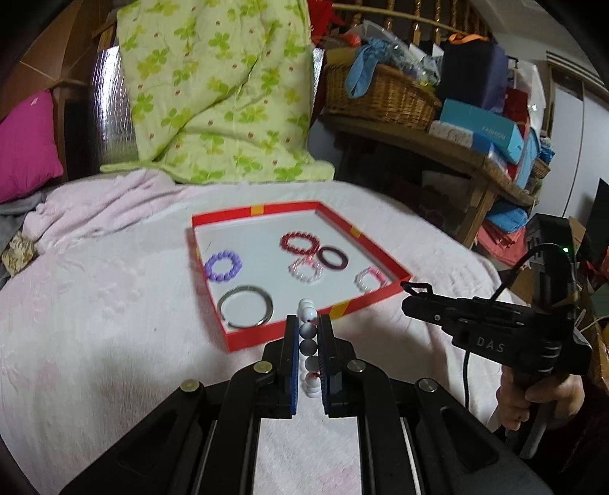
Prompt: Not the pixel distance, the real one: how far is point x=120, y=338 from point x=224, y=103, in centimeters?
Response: approximately 87.5 cm

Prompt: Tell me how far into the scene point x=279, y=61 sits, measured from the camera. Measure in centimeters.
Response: approximately 68.9 cm

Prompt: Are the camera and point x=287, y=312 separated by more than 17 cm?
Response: yes

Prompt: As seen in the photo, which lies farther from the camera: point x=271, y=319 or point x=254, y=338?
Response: point x=271, y=319

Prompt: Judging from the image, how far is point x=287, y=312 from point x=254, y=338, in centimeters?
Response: approximately 5.9 cm

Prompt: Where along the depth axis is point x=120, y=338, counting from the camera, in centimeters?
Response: approximately 18.8 cm

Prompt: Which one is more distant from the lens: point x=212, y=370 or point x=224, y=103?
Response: point x=224, y=103

